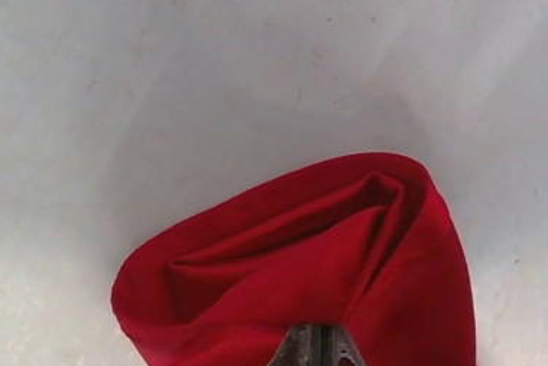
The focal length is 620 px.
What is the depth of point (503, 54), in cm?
17.0
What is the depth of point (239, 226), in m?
0.152
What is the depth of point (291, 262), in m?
0.145
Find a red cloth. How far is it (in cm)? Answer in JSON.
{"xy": [328, 246], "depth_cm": 14.6}
